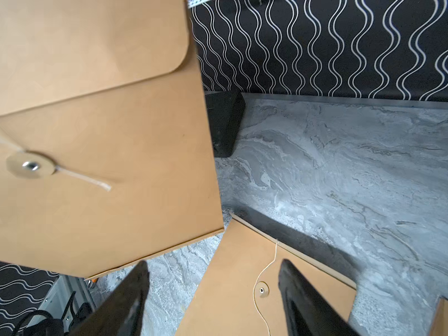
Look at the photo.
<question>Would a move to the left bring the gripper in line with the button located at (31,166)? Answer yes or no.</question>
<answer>Yes</answer>
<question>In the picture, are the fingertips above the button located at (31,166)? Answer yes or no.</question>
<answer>No.</answer>
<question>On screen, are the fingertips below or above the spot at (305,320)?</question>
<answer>In the image, the fingertips are above the spot at (305,320).</answer>
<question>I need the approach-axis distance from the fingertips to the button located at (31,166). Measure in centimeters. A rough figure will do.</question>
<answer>Estimated 6 cm.</answer>
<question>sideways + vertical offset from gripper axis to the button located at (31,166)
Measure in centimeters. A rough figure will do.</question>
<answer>Move 13 cm left and 3 cm up.</answer>
